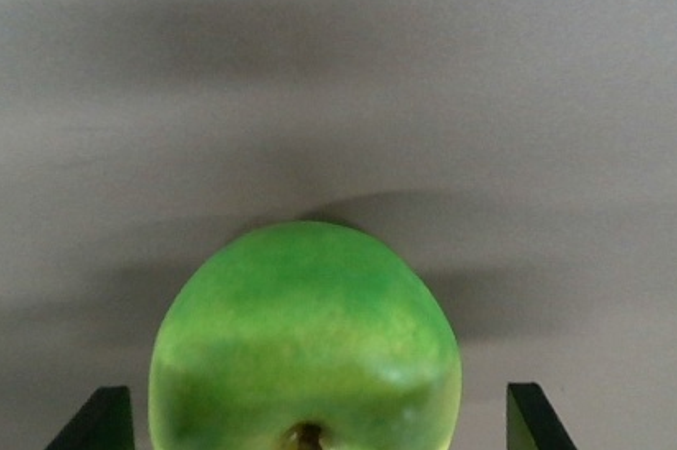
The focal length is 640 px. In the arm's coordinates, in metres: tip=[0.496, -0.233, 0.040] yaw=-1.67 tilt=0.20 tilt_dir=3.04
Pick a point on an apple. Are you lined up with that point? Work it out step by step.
Apple: at (304, 380)
Where the gripper would land: (320, 396)
Error right in the picture: about -0.003 m
Error up in the picture: about 0.017 m
Picture right, in the arm's axes = (cos(yaw), sin(yaw)) = (cos(-1.67), sin(-1.67)) = (-0.099, -0.995)
Picture up, in the arm's axes = (-sin(yaw), cos(yaw)) = (0.995, -0.099)
Move = error right * picture right + error up * picture up = -0.003 * (-0.099, -0.995) + 0.017 * (0.995, -0.099) = (0.017, 0.001) m
Goal = tip + move = (0.496, -0.233) + (0.017, 0.001) = (0.513, -0.232) m
Distance to move = sqrt(0.017^2 + 0.001^2) = 0.017 m
Lined up (within 0.02 m)? 0.017 < 0.02, so yes
